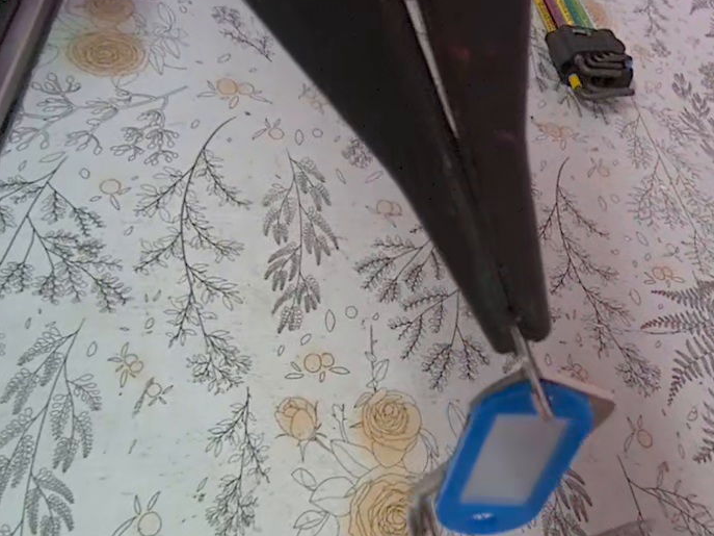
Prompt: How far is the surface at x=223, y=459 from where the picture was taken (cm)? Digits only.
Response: 28.4

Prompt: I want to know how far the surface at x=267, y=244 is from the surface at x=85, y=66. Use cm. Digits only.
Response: 14.8

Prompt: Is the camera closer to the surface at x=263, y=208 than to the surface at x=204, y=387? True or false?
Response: false

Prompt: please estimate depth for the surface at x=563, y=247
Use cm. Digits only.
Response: 38.1

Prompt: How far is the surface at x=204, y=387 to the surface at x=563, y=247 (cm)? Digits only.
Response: 20.3

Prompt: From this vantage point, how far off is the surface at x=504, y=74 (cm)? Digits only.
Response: 9.1

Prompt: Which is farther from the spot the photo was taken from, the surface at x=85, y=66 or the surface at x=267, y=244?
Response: surface at x=85, y=66

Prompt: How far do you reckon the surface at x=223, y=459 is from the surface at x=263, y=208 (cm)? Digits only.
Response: 12.7

